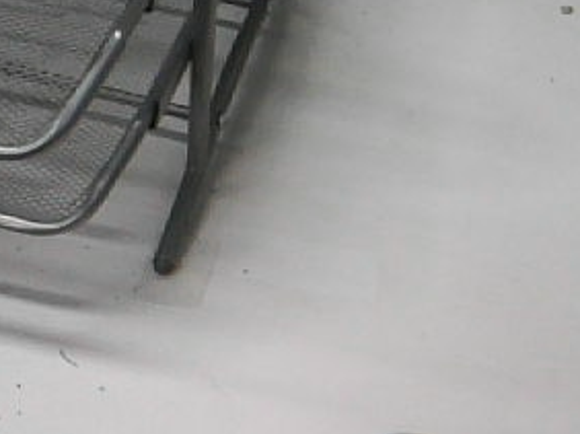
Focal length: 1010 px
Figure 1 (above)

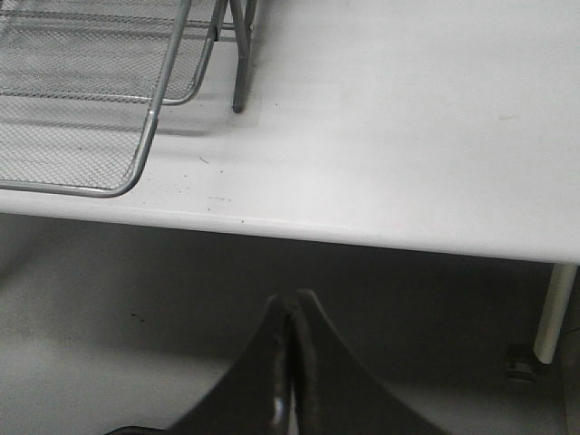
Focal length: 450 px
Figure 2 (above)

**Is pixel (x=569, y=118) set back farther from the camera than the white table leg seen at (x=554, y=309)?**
No.

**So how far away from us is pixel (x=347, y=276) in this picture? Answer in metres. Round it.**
About 0.92 m.

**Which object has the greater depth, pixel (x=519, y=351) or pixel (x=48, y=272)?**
Pixel (x=48, y=272).

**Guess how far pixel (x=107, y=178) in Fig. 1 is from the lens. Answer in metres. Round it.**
About 0.42 m.

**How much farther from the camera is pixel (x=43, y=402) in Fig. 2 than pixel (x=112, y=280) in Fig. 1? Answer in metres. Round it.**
0.56 m.

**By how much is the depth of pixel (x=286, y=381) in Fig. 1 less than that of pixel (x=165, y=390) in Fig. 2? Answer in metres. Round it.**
0.58 m.

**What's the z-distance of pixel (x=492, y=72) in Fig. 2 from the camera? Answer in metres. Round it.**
About 0.42 m.

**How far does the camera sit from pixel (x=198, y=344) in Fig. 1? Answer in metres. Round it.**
About 0.44 m.

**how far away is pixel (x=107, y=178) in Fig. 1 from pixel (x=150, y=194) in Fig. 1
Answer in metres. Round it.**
About 0.08 m.

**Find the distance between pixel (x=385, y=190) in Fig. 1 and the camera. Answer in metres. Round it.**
About 0.51 m.

